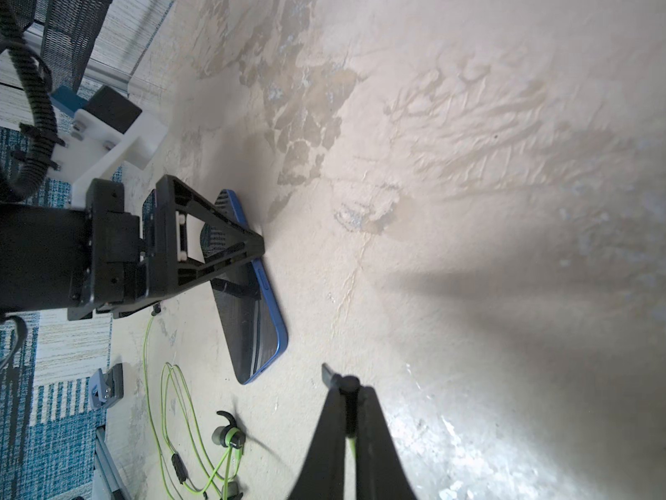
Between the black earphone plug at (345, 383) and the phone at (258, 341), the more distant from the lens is the phone.
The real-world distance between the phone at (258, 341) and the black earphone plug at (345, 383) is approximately 5.6 inches.
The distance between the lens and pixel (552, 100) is 3.9 inches.
